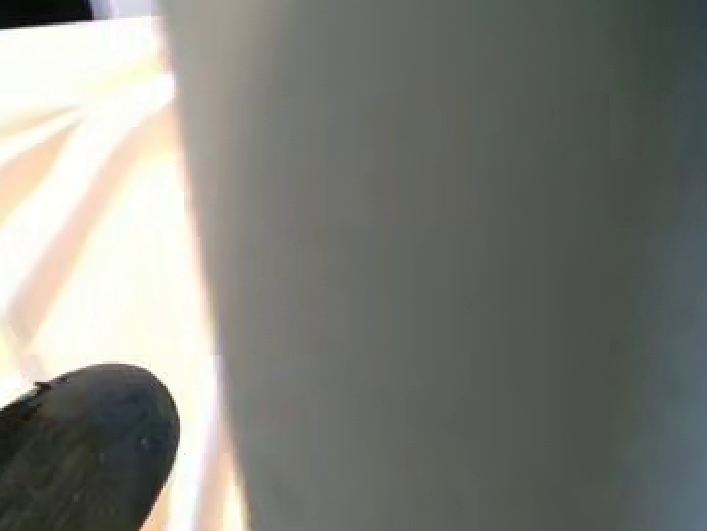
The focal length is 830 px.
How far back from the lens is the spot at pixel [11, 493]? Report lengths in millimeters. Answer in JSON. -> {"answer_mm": 66}
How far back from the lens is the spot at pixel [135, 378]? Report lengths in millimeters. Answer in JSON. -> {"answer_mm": 83}
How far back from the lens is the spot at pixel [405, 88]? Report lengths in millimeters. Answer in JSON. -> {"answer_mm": 53}
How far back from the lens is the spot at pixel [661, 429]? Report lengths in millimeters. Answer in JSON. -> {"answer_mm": 54}
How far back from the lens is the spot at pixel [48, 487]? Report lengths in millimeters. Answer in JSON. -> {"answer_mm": 68}
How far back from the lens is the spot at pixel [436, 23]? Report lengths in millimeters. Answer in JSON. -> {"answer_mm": 51}
